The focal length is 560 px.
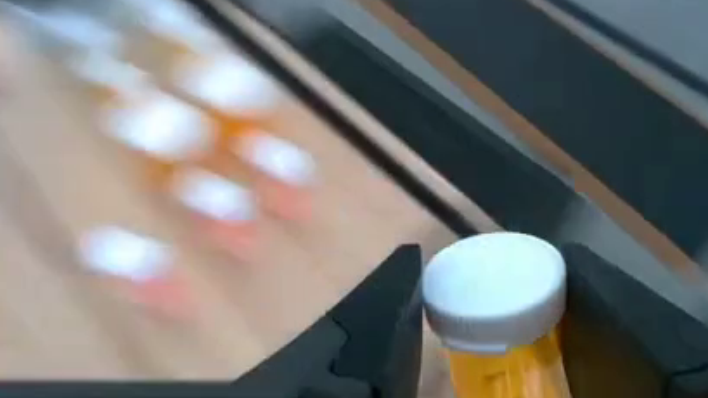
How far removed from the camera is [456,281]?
0.320ft

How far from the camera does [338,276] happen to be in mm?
373

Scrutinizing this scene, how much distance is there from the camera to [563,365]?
0.306 ft

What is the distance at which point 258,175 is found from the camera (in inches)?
16.32

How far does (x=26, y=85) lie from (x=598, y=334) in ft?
1.624

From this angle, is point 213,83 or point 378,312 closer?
point 378,312

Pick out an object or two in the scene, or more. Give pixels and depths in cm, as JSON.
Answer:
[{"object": "white cap", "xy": [494, 289], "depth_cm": 9.2}, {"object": "small yellow-orange medicine bottle", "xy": [494, 367], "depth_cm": 9.3}]

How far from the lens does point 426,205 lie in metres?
0.409

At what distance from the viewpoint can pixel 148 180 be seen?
415 mm

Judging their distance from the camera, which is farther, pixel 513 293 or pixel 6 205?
pixel 6 205

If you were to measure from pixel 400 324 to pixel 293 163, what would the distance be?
0.347m

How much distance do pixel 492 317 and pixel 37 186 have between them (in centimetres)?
40.5

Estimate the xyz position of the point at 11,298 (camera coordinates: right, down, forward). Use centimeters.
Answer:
(-23.2, 6.7, 42.1)

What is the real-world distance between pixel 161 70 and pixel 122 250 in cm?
16.0

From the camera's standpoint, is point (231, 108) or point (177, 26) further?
point (177, 26)

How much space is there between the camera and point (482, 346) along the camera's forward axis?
3.58 inches

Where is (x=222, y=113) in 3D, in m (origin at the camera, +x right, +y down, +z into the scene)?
(-0.099, -0.066, 0.448)

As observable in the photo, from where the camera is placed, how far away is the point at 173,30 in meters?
0.496
